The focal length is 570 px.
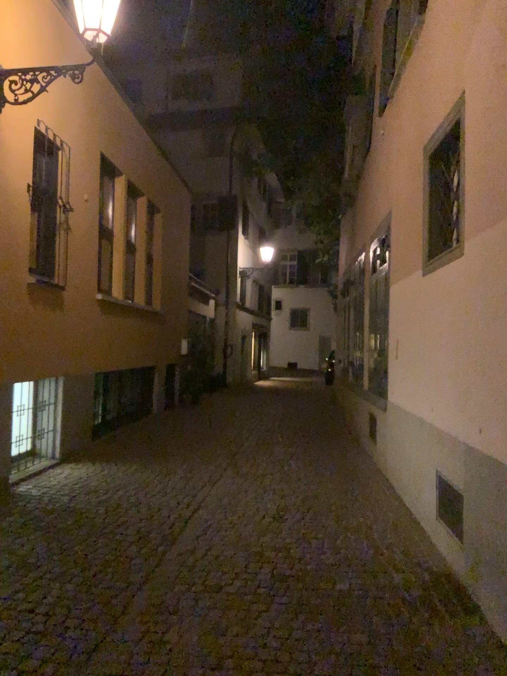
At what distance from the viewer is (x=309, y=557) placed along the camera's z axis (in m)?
3.97

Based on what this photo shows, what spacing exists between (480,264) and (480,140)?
78 cm

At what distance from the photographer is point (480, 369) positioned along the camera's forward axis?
3256 millimetres

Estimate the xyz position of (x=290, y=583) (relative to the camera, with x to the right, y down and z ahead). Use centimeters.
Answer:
(24, 159, 355)

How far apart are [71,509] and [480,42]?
4.59 meters

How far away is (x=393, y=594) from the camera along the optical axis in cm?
339

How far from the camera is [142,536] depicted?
171 inches

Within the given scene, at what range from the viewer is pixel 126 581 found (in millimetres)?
3555

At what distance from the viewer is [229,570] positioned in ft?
12.3

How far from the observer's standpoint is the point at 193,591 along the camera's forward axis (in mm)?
3434

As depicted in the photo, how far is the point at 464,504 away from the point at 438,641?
3.03 feet

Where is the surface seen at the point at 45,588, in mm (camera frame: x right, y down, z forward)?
(-1244, 1548, 3389)

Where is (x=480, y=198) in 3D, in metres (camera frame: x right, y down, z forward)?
(1.38, -0.80, 3.41)

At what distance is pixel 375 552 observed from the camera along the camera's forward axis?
13.3ft

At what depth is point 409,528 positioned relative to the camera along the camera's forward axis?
4582mm
